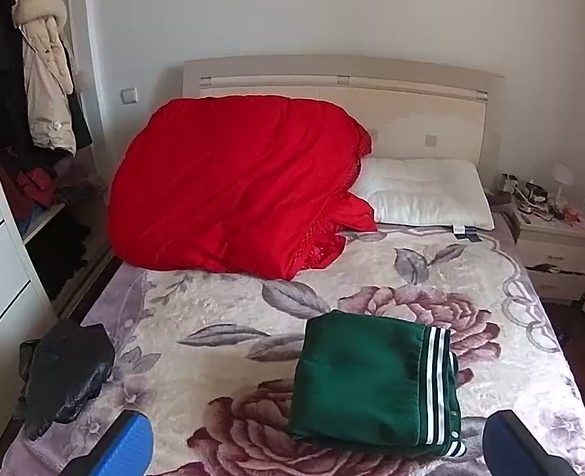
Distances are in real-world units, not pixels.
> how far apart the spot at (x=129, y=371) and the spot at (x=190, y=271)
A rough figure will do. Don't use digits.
forty-two centimetres
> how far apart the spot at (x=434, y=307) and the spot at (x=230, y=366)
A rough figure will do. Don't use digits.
sixty centimetres
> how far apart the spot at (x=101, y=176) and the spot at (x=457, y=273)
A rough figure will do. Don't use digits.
one hundred ninety-nine centimetres
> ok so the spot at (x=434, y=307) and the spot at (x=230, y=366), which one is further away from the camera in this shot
the spot at (x=434, y=307)
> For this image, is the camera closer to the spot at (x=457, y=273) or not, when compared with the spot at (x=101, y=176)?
yes
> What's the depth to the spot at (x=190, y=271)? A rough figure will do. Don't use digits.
one hundred twenty-eight centimetres
